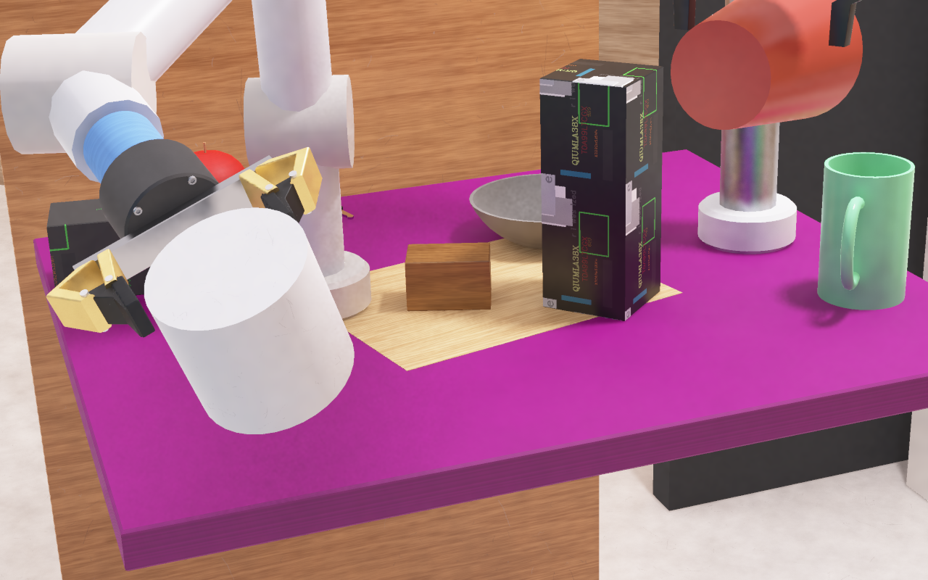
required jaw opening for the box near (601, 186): 0.10 m.
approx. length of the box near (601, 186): 0.21 m.
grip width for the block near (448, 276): 0.07 m.
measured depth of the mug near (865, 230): 1.24 m.
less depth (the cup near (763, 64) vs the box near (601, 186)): The cup.
